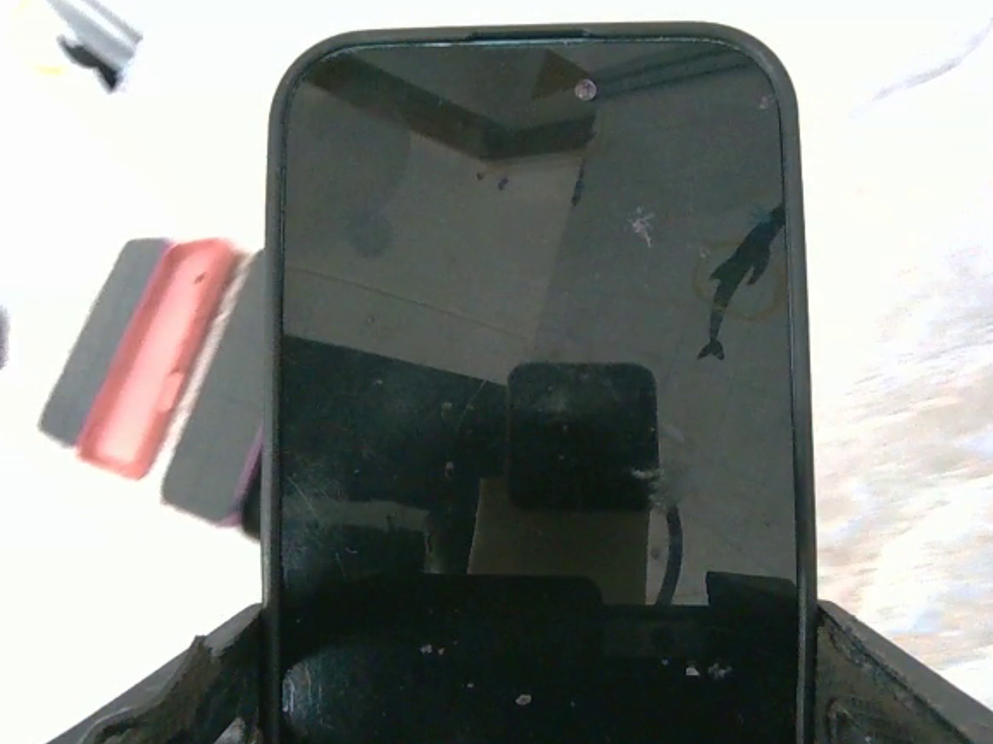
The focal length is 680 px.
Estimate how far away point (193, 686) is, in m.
0.071
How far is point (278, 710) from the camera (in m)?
0.087
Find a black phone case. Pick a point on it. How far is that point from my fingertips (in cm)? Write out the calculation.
Where the fingertips would meet: at (541, 641), depth ≈ 9.5 cm
Black phone case: at (74, 393), depth ≈ 43.5 cm
Ahead = object depth - fingertip depth = 43.5 - 9.5 = 34.0 cm
Right of the fingertips ≈ -29.7 cm
Down from the fingertips ≈ -3.6 cm
Distance = sqrt(ahead^2 + right^2 + down^2) = sqrt(34.0^2 + (-29.7)^2 + (-3.6)^2) = 45.3 cm
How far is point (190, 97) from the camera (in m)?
0.544
